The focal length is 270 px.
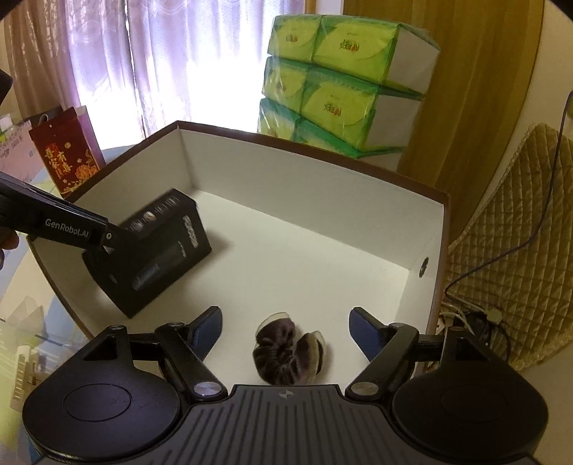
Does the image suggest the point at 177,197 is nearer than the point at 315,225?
Yes

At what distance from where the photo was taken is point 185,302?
0.26m

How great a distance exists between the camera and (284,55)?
0.34 m

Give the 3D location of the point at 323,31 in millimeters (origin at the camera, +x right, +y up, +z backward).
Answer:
(46, 285, -264)

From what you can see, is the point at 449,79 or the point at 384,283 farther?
the point at 449,79

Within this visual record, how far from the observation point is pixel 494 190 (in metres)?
0.52

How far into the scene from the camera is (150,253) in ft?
0.76

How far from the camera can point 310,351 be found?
0.20 m

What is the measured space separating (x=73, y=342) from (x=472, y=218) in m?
0.91

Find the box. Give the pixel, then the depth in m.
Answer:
(304, 172), 0.270 m

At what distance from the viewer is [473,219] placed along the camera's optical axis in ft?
1.95

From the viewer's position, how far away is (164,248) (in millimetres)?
243

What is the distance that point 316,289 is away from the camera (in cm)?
27.8

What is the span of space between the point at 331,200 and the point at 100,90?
142.3 cm

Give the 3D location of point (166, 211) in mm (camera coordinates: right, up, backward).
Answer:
(-118, 35, -240)

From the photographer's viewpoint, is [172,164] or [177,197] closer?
[177,197]

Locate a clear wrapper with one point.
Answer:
(287, 352)

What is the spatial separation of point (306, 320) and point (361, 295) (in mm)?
66

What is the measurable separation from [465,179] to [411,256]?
1.688ft
